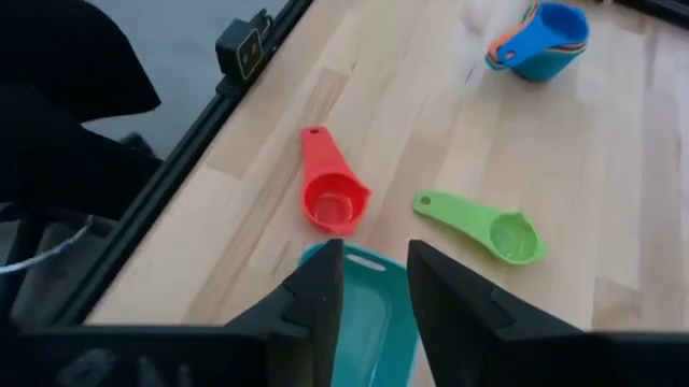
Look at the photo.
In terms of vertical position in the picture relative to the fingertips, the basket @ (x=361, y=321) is further down.
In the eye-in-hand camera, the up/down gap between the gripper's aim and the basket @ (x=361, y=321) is 16 cm down.
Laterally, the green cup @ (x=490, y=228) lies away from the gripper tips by 14 cm to the right.
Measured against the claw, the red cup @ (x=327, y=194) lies left.
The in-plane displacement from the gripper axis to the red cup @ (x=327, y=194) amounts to 3 cm to the left and 7 cm down.
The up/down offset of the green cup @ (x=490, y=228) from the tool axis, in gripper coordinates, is 10 cm down.
